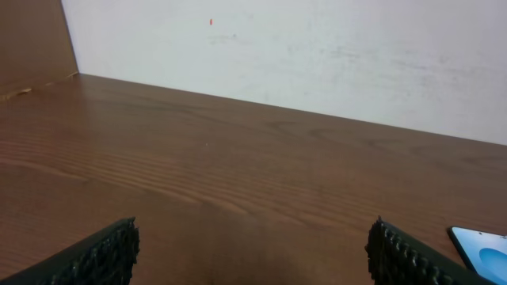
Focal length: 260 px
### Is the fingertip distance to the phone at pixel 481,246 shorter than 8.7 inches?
no

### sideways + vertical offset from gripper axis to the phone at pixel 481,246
right by 10.7 inches, down by 6.9 inches

